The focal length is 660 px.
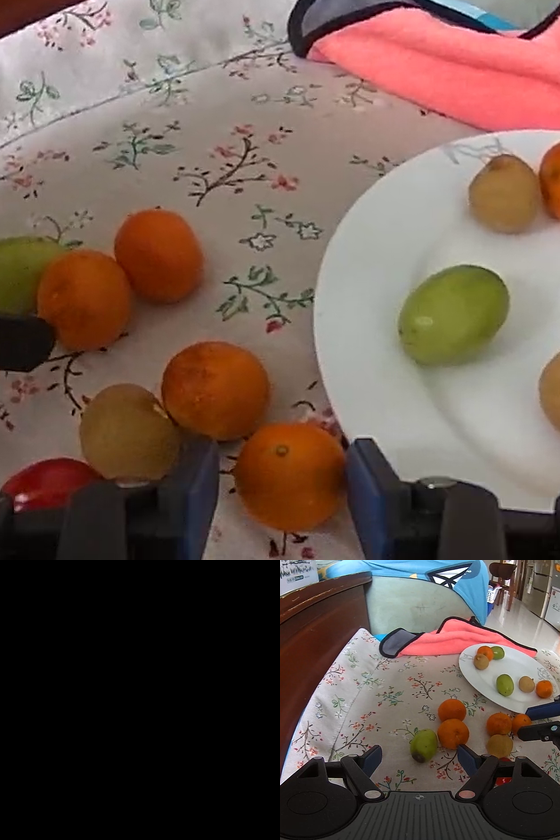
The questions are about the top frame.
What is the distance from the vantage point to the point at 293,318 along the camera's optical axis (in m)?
0.224

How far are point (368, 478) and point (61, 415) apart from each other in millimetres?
129

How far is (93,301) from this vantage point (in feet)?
0.685

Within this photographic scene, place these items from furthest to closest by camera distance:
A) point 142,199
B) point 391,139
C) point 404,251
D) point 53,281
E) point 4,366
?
point 391,139 > point 142,199 > point 404,251 > point 53,281 > point 4,366

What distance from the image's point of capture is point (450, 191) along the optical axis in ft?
0.827

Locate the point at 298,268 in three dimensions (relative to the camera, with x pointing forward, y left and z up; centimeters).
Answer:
(24.2, -0.7, 0.4)

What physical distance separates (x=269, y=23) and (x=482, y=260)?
0.735 ft

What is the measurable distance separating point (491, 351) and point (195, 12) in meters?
0.263

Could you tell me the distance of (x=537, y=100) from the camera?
284 millimetres

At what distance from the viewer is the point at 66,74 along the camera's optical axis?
1.098ft

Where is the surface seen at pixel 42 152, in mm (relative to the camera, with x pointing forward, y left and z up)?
(306, 116, 63)

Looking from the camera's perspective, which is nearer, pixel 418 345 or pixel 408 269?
pixel 418 345

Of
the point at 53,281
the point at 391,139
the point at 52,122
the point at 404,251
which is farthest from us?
the point at 52,122

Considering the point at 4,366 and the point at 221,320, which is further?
the point at 221,320

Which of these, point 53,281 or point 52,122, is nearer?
point 53,281

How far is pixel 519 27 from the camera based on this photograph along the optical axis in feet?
1.286

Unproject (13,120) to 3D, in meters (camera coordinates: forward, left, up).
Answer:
(0.323, 0.140, 0.085)

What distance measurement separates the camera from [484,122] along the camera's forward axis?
29.6 cm

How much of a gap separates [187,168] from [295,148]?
49 mm

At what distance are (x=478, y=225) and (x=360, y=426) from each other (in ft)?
0.337

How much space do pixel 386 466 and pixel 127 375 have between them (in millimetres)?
121

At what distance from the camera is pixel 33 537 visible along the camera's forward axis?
0.084 m

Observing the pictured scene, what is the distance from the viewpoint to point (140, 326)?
227 mm
